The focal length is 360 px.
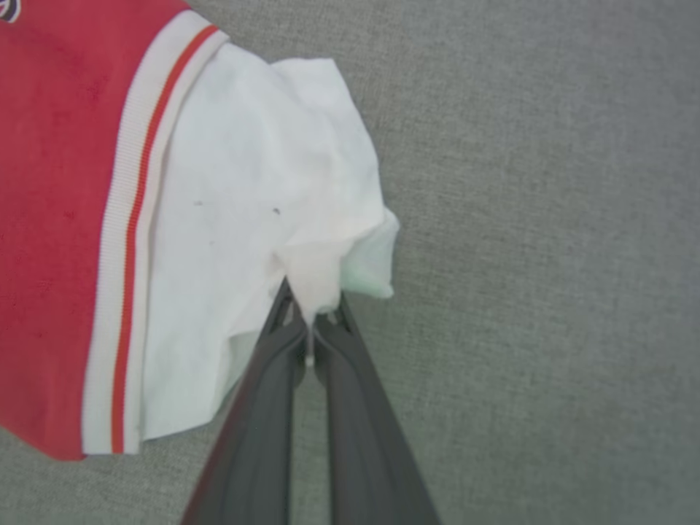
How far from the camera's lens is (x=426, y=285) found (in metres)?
0.132

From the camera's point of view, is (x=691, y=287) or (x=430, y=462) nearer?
(x=430, y=462)

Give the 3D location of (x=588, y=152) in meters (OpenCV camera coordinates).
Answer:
(0.093, -0.043, 0.148)

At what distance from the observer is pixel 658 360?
140 mm

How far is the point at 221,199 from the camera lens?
11.4 cm

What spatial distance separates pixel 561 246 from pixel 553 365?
0.044 metres

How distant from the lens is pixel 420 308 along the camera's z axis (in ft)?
0.429

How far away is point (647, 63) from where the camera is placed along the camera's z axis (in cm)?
16.1

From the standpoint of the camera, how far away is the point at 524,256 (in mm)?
138

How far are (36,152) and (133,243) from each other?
0.175ft

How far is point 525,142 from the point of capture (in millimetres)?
146

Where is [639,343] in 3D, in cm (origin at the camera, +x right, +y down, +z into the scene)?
(10.5, 2.9, 14.0)

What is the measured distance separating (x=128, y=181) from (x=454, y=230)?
11.6 centimetres

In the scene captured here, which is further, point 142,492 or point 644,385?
point 644,385

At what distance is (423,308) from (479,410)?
0.132 ft

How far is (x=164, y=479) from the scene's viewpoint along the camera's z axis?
11.5 cm

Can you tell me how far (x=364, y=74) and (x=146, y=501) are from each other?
178mm

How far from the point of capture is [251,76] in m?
0.117

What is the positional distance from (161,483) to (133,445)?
0.059 feet

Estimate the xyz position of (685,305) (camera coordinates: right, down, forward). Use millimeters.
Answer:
(126, 16, 144)

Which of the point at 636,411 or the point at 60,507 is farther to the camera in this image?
the point at 636,411
